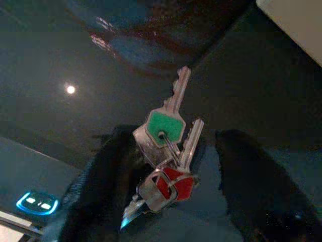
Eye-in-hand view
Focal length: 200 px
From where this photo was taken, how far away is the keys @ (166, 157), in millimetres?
105 mm
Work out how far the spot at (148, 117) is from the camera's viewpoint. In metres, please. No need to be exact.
0.11 m
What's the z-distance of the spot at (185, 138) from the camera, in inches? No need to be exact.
4 in
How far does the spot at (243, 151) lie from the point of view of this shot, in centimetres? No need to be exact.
8 cm
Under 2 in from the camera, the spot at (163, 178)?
nope
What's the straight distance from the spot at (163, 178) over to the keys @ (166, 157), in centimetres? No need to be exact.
1 cm
